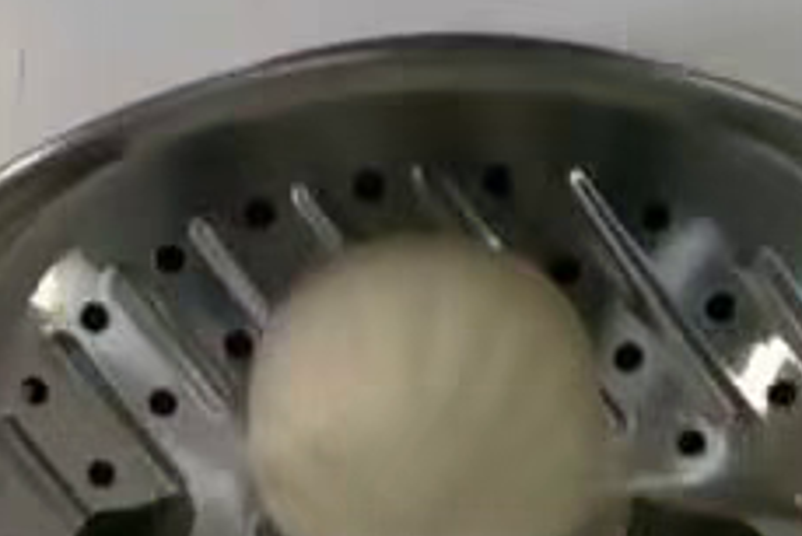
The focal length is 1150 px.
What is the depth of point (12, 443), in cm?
27.2
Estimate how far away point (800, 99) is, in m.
0.388
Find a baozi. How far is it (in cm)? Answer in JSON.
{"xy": [429, 425], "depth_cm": 21.8}
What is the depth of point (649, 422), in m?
0.263
